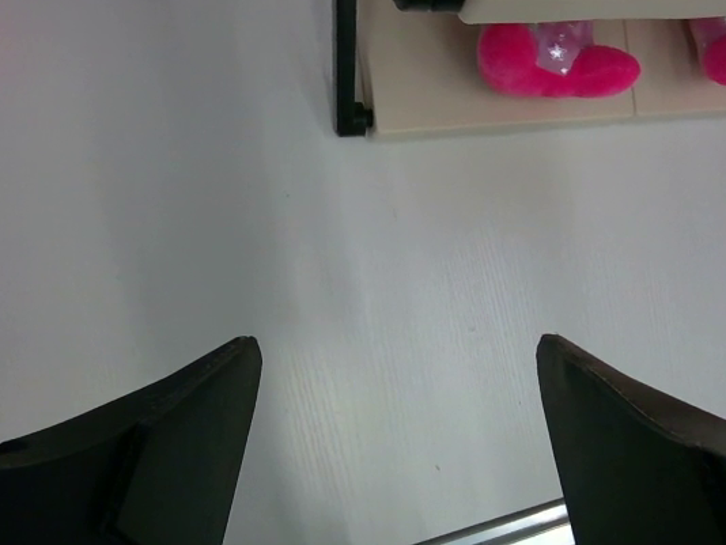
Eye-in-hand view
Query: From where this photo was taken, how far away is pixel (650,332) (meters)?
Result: 0.475 m.
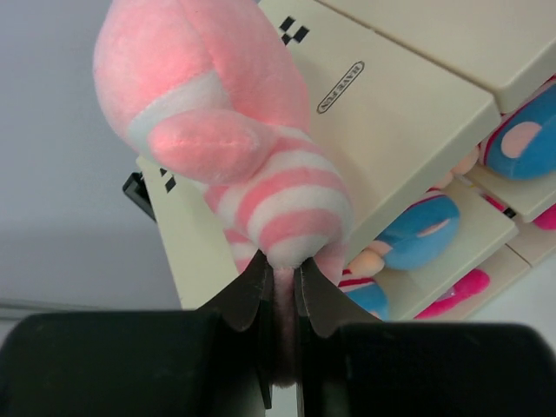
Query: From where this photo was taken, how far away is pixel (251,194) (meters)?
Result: 0.130 m.
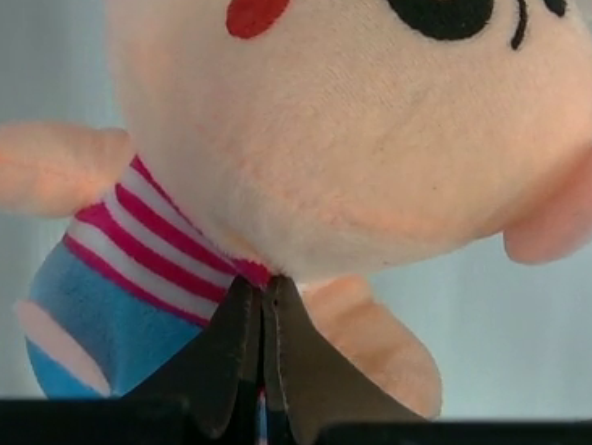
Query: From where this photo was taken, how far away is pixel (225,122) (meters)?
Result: 0.116 m.
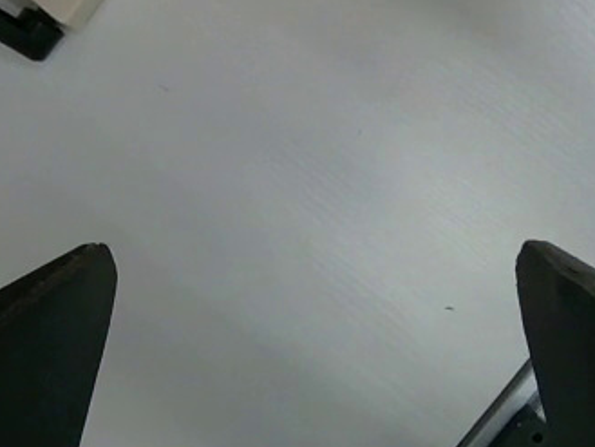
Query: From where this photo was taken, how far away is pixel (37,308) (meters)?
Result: 0.112 m.
